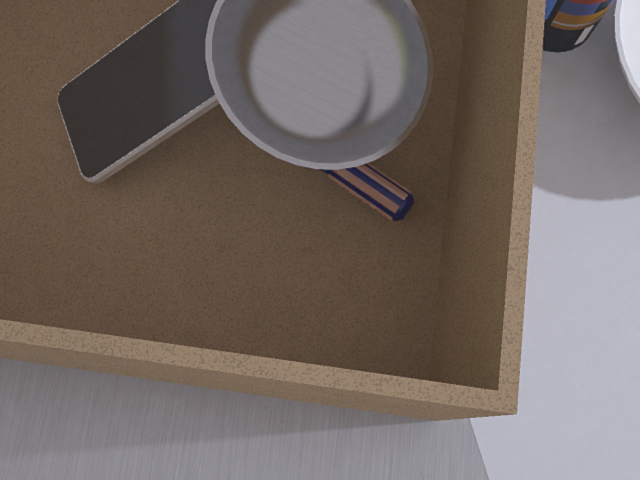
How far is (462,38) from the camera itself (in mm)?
463

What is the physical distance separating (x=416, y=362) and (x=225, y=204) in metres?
0.146

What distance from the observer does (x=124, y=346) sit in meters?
0.246

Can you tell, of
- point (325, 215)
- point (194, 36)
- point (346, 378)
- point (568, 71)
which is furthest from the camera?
point (568, 71)

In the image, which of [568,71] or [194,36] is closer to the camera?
[194,36]

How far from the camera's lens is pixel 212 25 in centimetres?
34.7

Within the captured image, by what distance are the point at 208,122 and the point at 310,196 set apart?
0.261 feet

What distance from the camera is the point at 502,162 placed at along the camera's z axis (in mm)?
286

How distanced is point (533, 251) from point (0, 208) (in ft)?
1.051

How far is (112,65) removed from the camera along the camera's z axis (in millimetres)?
427

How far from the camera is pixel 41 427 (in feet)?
1.322

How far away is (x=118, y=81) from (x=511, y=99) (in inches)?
9.50

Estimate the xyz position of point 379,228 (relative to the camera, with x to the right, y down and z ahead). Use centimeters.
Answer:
(3.6, -0.7, 43.0)

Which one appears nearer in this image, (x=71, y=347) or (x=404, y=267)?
(x=71, y=347)

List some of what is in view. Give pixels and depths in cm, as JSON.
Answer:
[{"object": "phone", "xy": [140, 91], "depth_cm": 41.6}]

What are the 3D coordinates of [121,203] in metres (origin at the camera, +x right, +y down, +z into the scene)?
(-0.119, -0.022, 0.433)

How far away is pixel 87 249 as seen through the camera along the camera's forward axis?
0.426 metres

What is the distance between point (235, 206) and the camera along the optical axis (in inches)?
17.06
